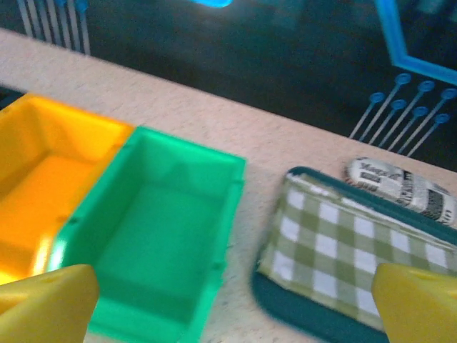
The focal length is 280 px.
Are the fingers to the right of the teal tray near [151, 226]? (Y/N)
Y
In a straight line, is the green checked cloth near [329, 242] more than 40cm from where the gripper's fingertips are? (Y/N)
N
